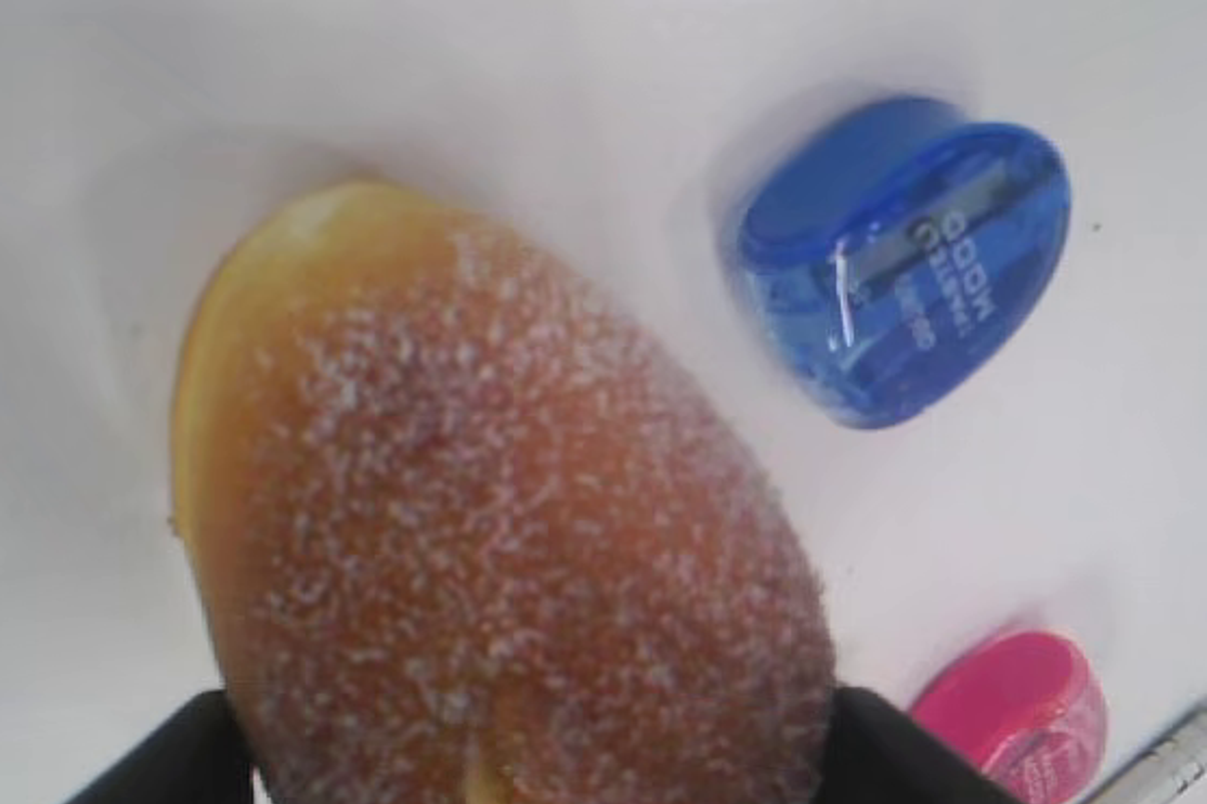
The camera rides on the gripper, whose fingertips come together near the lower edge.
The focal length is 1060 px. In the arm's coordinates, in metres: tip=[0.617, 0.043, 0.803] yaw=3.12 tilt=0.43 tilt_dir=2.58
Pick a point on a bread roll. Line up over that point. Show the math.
Bread roll: at (503, 651)
Where the gripper would land: (536, 766)
Error right in the image ≈ -0.008 m
Error up in the image ≈ 0.028 m
Image right, in the arm's axes = (cos(yaw), sin(yaw)) = (cos(3.12), sin(3.12)) = (-1.000, 0.022)
Image up, in the arm's axes = (-sin(yaw), cos(yaw)) = (-0.022, -1.000)
Move = error right × image right + error up × image up = -0.008 × (-1.000, 0.022) + 0.028 × (-0.022, -1.000) = (0.007, -0.028) m
New position = tip + move = (0.617, 0.043) + (0.007, -0.028) = (0.624, 0.015) m
Distance to move = √(0.007² + (-0.028)²) = 0.029 m
Lined up already (within 0.02 m)? 0.029 ≥ 0.02, so no
